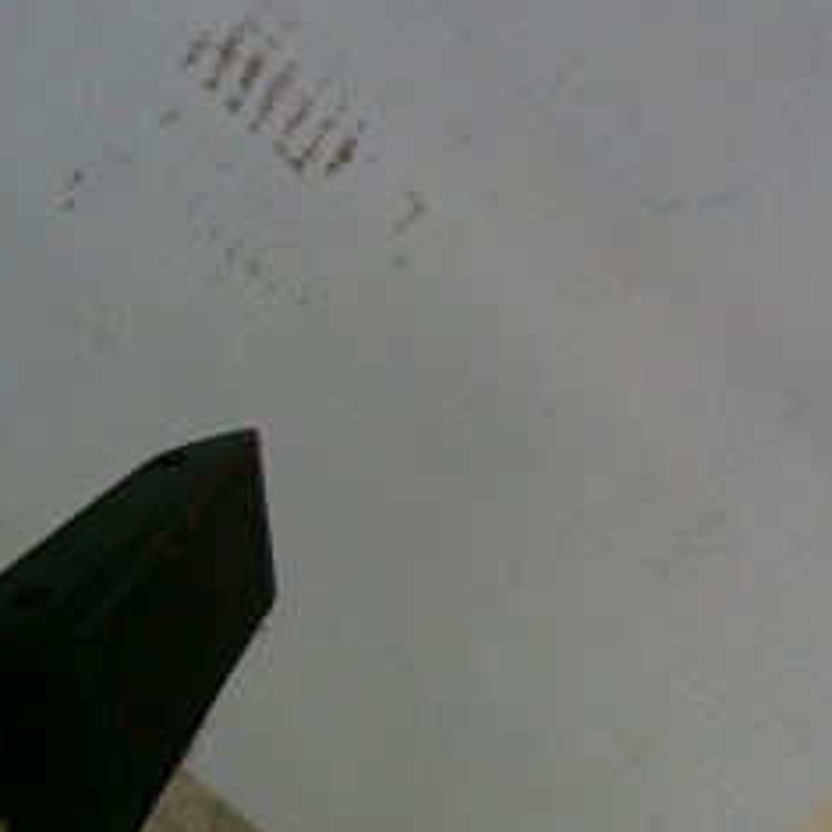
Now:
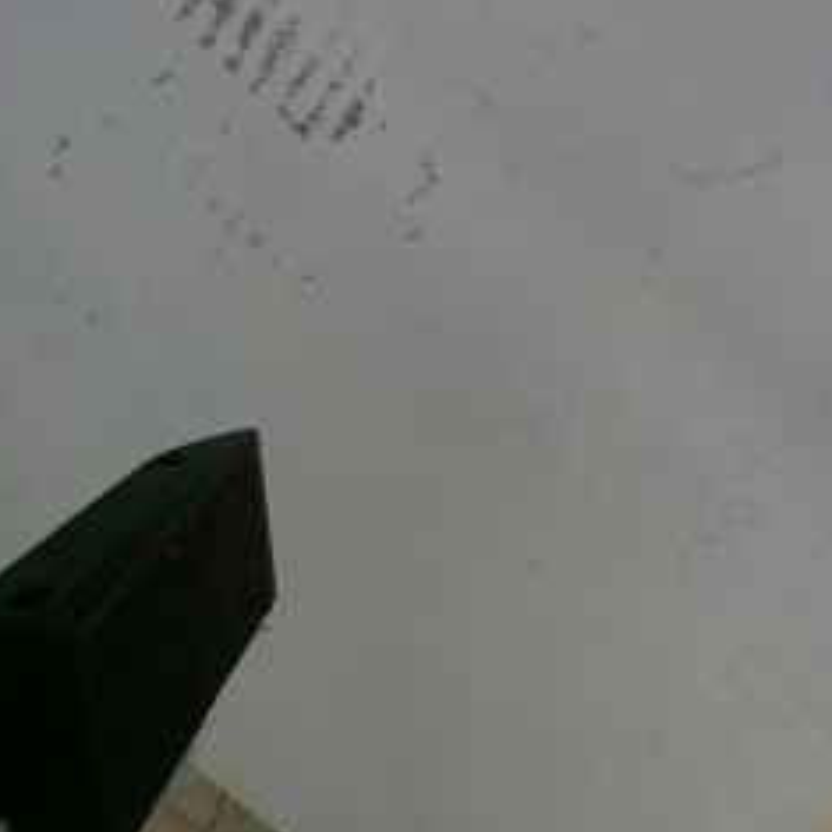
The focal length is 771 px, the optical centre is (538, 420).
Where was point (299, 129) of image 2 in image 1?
[295, 164]
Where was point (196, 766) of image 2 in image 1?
[193, 773]
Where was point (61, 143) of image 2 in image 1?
[75, 178]
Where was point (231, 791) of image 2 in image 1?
[228, 798]
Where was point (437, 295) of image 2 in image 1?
[424, 317]
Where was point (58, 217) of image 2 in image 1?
[70, 247]
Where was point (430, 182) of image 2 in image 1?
[416, 212]
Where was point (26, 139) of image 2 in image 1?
[42, 175]
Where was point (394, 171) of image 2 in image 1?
[384, 202]
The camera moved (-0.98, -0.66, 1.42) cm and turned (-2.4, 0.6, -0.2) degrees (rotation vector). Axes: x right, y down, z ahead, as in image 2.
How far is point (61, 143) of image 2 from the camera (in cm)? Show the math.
Same point in image 1: (75, 178)
Lens distortion: small
Without the rotation = (75, 178) rotated by (2.4, -0.6, 0.2) degrees = (58, 139)
Parallax in y = 139 - 143 = -4 px, too small to triangulate
Estimated depth: about 27.5 cm
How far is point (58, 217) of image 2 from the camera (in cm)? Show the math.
Same point in image 1: (70, 247)
Lens distortion: small
Without the rotation = (70, 247) rotated by (2.4, -0.6, 0.2) degrees = (55, 210)
Parallax in y = 210 - 217 = -7 px, too small to triangulate
Estimated depth: about 28.0 cm
